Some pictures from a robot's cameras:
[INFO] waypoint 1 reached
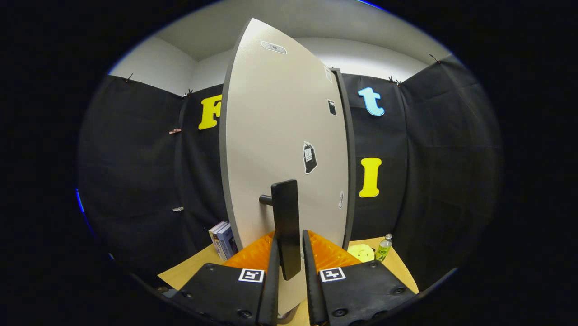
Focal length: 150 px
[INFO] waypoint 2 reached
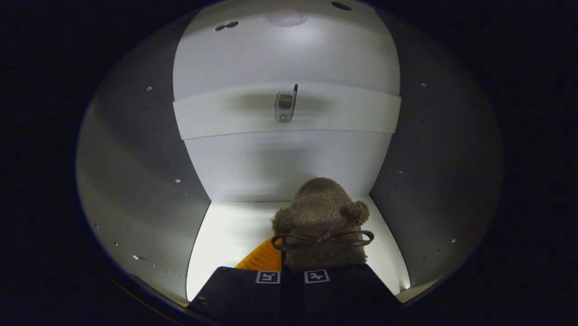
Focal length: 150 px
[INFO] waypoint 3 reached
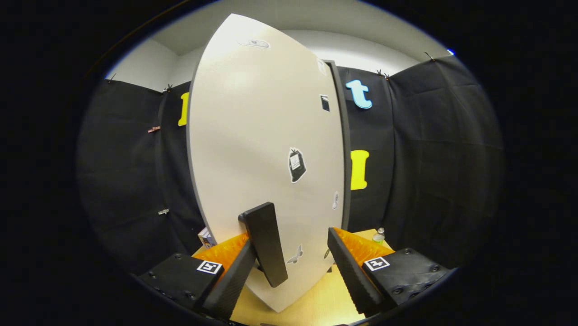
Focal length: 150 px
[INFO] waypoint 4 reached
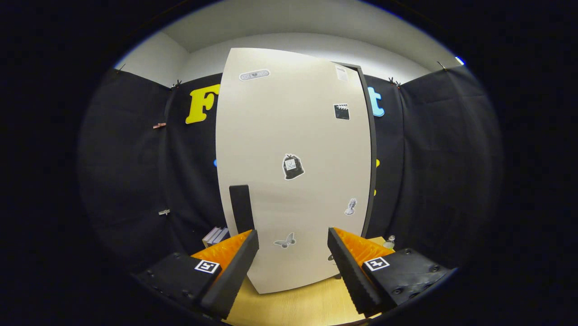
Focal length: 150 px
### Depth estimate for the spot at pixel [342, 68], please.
31.3 centimeters

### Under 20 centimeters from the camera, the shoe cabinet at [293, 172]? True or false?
false

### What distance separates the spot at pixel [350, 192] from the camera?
34.1 centimeters

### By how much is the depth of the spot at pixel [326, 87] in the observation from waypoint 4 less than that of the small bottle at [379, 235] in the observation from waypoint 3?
23.9 centimeters

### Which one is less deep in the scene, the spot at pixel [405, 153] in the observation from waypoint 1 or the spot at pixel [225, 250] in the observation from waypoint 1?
the spot at pixel [225, 250] in the observation from waypoint 1

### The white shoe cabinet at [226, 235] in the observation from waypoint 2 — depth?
21.2 centimeters

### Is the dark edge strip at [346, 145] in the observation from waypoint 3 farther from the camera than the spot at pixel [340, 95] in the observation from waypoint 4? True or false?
true

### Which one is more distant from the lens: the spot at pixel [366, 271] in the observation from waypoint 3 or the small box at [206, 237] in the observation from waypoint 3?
the small box at [206, 237] in the observation from waypoint 3

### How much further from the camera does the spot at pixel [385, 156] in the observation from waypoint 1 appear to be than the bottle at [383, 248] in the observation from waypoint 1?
41.4 centimeters

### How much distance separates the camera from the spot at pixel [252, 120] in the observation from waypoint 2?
18.2 centimeters

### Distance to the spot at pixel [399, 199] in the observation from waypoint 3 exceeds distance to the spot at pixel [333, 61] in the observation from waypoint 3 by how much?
56.2 centimeters

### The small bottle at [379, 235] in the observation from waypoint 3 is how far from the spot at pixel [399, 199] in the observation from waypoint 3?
55.5 centimeters

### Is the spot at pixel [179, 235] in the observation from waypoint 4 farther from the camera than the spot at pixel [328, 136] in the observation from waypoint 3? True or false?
true

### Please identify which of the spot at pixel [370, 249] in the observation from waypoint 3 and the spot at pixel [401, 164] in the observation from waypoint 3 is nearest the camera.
the spot at pixel [370, 249] in the observation from waypoint 3

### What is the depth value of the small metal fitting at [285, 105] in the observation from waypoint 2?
17.1 centimeters

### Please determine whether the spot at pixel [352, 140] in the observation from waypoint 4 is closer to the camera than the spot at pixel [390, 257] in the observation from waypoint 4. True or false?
false

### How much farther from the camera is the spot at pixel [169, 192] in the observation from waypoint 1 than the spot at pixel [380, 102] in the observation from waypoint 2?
64.9 centimeters

